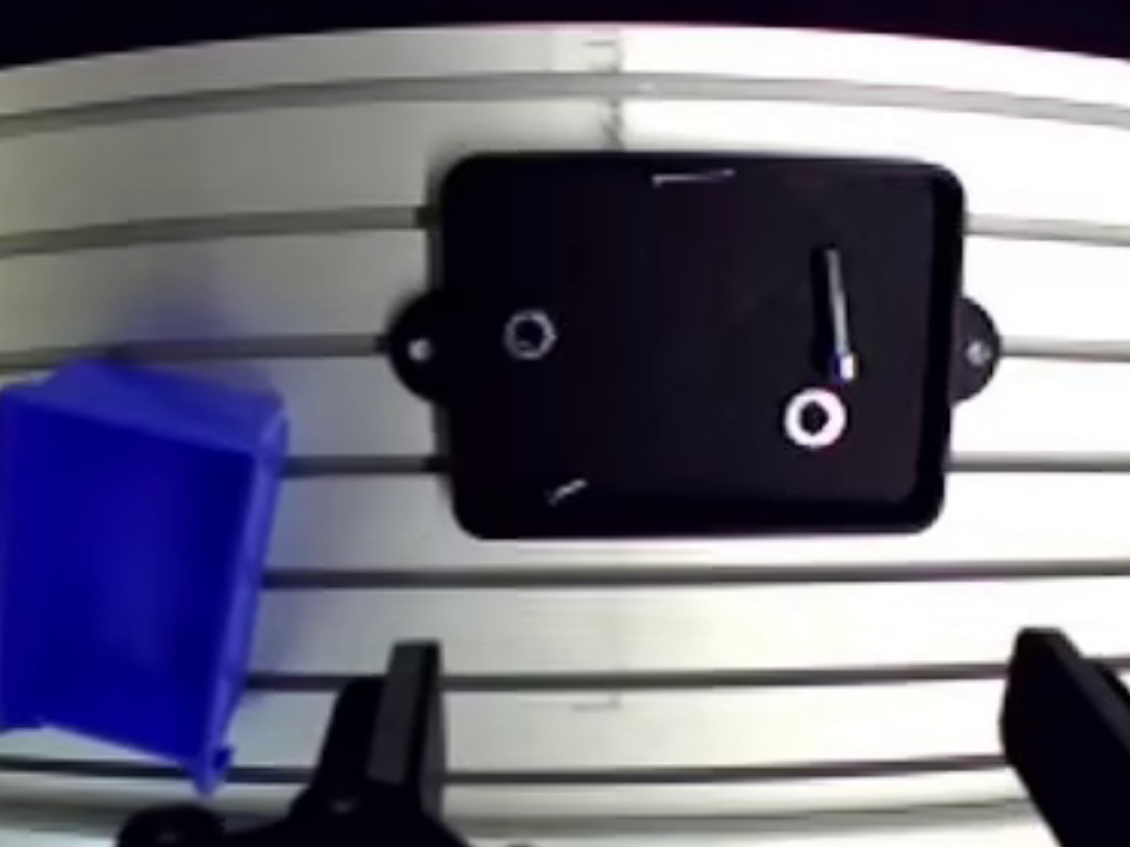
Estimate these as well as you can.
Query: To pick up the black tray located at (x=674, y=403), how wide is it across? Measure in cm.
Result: Maybe 15.1 cm.
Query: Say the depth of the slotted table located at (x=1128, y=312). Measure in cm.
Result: Maybe 44.1 cm.
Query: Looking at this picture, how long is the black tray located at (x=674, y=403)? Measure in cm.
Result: It's 24.2 cm long.
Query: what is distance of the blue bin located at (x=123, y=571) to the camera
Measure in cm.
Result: Estimated at 49.1 cm.
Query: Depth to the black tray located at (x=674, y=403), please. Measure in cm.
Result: It's roughly 45.5 cm from the lens.
